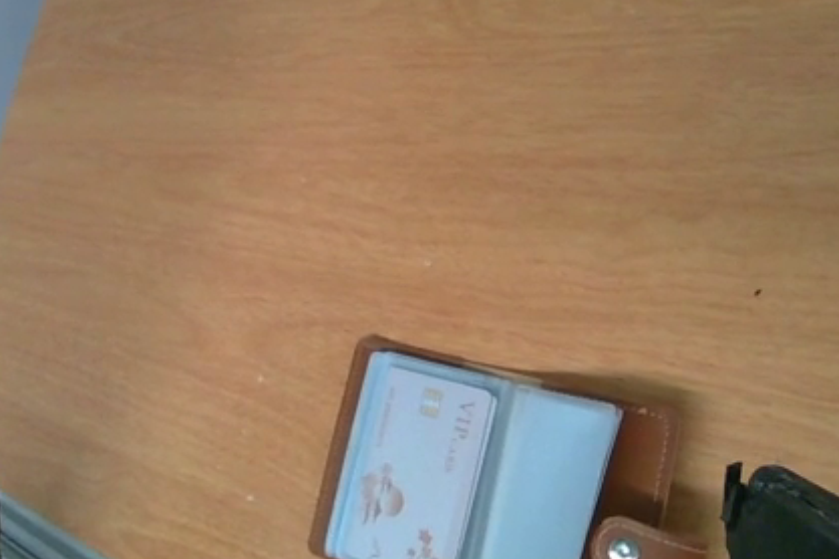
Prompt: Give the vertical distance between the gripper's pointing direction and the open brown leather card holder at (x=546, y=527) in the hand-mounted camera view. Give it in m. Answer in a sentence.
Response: Jog 0.152m down.

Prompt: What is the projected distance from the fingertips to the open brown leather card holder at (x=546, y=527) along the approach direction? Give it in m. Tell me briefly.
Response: Estimated 0.142m.

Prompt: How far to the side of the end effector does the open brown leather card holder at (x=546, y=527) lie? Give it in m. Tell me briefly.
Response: 0.068m right, roughly.

